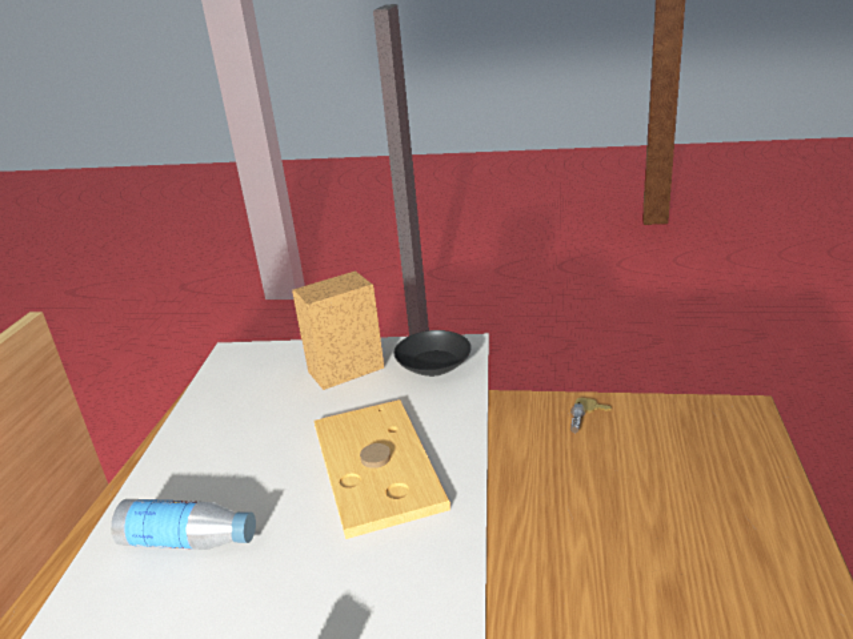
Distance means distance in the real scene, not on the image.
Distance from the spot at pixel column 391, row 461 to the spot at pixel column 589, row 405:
25.8cm
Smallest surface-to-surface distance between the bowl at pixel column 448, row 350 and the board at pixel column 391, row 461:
5.1cm
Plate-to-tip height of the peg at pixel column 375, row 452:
0.8cm
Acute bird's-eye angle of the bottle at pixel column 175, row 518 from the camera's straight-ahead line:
79°
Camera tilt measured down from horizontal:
28°
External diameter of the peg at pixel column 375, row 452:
3.4cm
